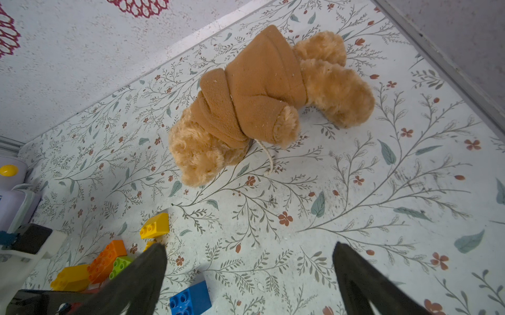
Input: What vertical correction in the tool frame aligns the tool tip with the lime green brick seen at (x=123, y=259)? Answer in meters. No need to be exact.
Output: 0.20 metres down
Input: The small blue brick seen at (x=190, y=302) is the target. How far do I shift sideways and vertically to align? Answer in meters. No need to be exact.
Output: 0.08 metres to the left and 0.17 metres down
Input: Must the jaws be moved left so they line up with the lime green brick seen at (x=123, y=259)?
Output: yes
